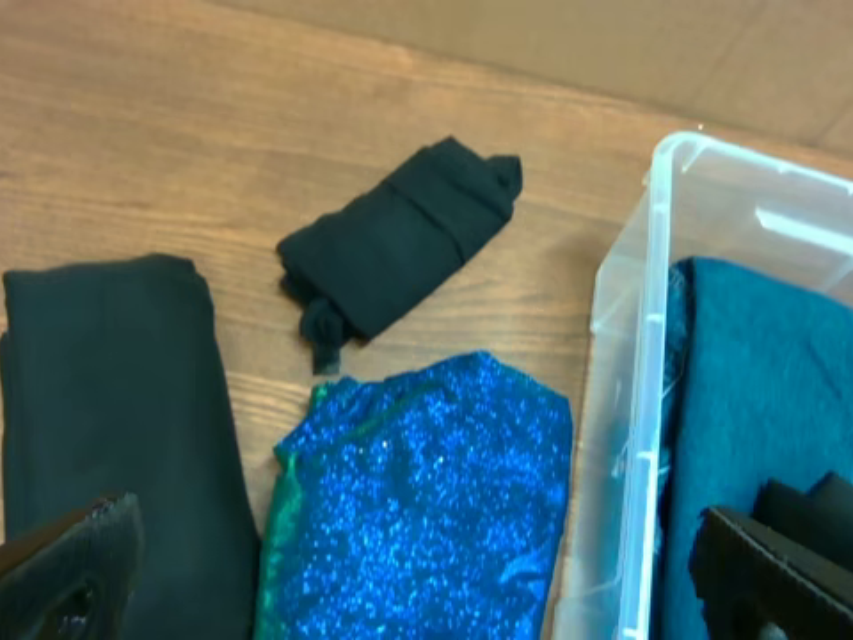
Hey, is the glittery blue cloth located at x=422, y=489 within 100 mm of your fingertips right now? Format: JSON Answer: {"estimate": false}
